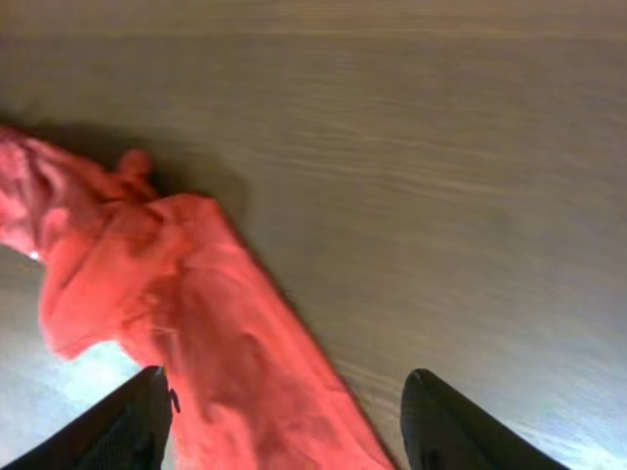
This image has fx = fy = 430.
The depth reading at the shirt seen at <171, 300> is 346mm.
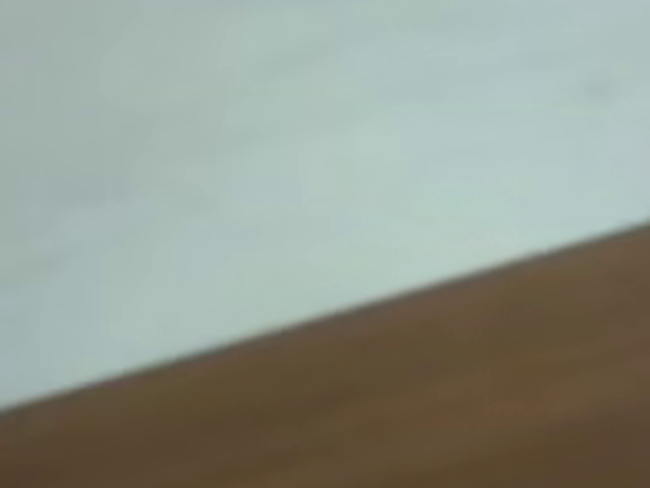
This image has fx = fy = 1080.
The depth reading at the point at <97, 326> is 589mm.
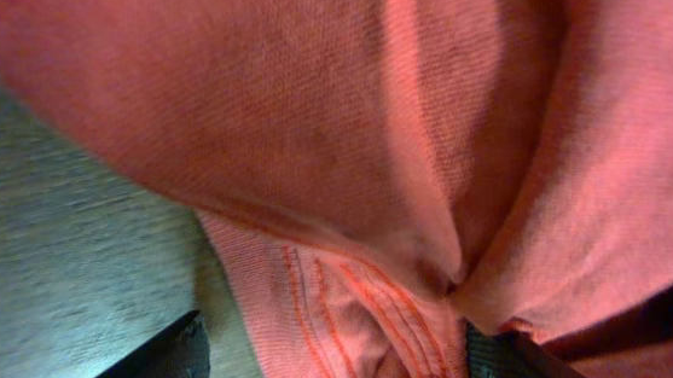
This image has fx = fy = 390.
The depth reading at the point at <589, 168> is 77mm.
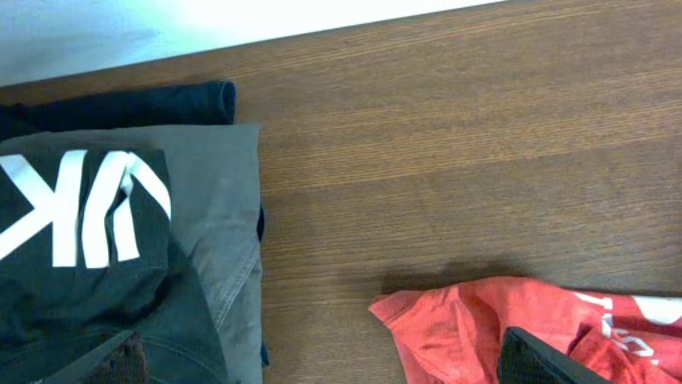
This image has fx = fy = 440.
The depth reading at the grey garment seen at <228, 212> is 313mm.
